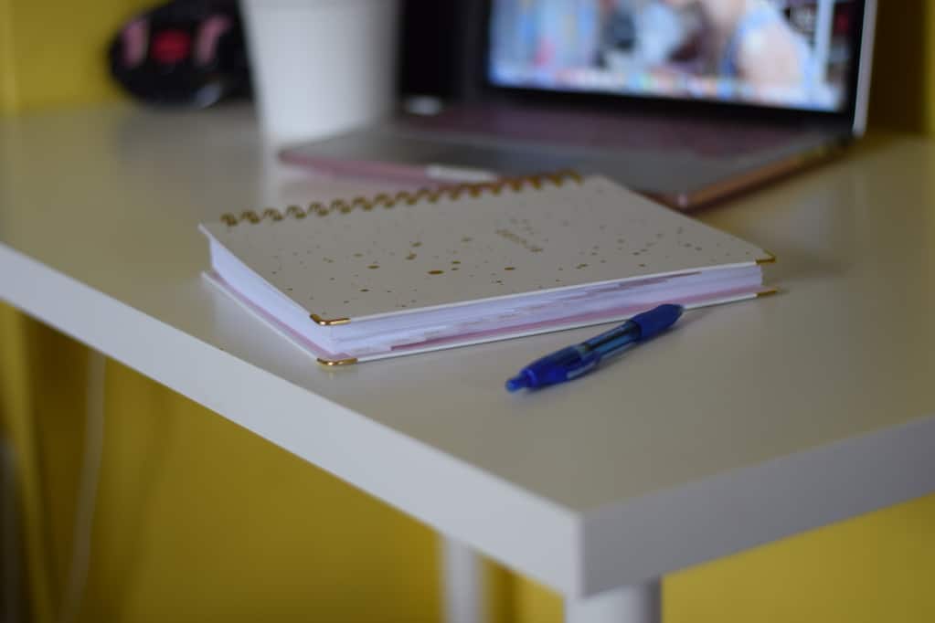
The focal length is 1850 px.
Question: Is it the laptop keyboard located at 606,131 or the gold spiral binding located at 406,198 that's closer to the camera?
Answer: That would be the gold spiral binding.

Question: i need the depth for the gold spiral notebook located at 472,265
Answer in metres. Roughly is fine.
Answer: Roughly 0.77 metres from the viewpoint.

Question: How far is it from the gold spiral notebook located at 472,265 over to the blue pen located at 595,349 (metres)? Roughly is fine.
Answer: Close to 0.08 metres.

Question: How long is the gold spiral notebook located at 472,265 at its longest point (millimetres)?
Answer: My estimate is 235 millimetres.

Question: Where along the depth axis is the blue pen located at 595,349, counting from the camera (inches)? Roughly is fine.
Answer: I'd estimate 28 inches.

